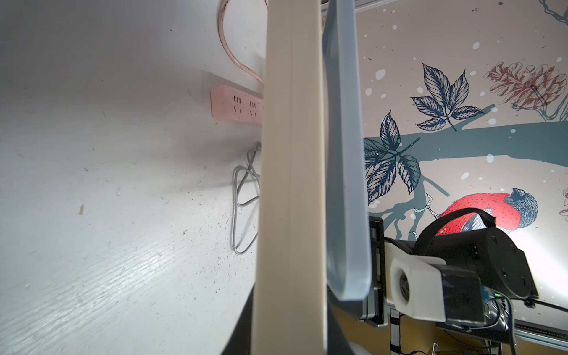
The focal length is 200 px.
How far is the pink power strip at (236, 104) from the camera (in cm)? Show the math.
Actual size: about 4.6 cm
Edges: (234, 120), (238, 90)
Apparent size = sqrt((238 - 234)^2 + (120 - 90)^2) = 30 px
Depth = focal length * actual size / apparent size = 200 * 4.6 / 30 = 30.7 cm
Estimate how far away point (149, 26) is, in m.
0.215
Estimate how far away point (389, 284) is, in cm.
19.7
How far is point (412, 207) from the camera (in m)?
0.729
